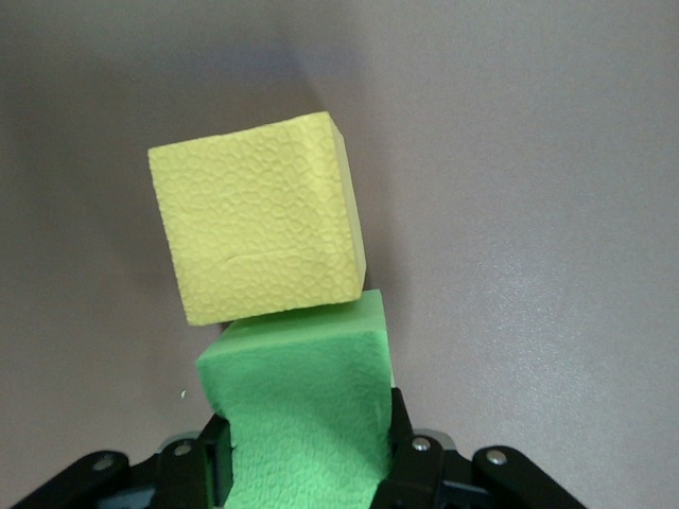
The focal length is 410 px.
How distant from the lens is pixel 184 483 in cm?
9.4

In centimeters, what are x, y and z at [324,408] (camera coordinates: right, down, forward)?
(-0.6, 4.9, 13.3)

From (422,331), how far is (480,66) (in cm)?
12.0

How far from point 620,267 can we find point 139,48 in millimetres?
239

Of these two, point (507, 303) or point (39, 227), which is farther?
point (39, 227)

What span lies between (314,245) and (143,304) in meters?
0.122

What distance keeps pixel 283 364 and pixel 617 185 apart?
157 mm

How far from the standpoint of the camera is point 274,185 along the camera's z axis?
132mm

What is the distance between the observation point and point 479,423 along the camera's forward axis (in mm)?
197

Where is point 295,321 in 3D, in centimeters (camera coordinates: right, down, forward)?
(-1.7, 2.4, 14.8)

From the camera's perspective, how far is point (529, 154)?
0.579 feet

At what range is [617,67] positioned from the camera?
0.549ft

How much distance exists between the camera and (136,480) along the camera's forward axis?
10.7 cm

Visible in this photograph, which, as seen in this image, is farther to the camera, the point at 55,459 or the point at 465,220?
the point at 55,459

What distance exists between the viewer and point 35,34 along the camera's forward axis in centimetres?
19.3

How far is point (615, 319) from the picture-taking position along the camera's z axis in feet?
0.599

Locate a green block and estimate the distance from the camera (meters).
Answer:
(302, 407), 0.133 meters
